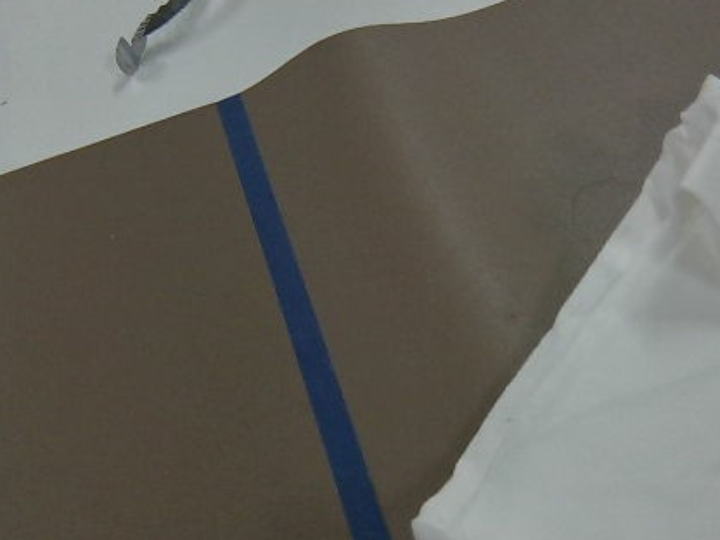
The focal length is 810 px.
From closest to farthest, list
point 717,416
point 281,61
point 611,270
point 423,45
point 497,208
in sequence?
1. point 717,416
2. point 611,270
3. point 497,208
4. point 423,45
5. point 281,61

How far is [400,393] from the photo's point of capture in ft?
0.79

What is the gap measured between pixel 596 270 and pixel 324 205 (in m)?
0.10

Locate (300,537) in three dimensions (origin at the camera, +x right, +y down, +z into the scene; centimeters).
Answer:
(-1.7, 7.5, 22.3)

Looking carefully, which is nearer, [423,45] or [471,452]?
[471,452]

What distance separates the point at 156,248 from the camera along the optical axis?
0.936ft

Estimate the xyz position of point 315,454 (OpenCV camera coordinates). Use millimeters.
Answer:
(-13, 54, 235)

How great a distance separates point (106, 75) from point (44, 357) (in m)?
0.27

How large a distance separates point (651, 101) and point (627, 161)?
2.9 cm

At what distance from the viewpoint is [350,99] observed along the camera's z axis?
308 mm

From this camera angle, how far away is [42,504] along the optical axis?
0.24m

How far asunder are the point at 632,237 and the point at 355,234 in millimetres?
90

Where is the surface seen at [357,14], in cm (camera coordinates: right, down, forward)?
(-0.1, -15.3, 48.9)

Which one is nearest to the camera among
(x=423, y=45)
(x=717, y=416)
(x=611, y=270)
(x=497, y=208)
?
(x=717, y=416)

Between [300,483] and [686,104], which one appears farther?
[686,104]

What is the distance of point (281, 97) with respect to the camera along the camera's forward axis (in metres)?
0.31

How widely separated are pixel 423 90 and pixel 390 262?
77 mm

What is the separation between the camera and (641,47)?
30.2cm

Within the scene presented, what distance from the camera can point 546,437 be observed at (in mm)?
227

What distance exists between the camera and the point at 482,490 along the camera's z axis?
22.1 cm

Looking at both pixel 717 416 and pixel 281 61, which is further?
pixel 281 61

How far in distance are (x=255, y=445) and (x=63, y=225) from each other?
118mm

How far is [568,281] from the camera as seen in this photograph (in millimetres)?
254
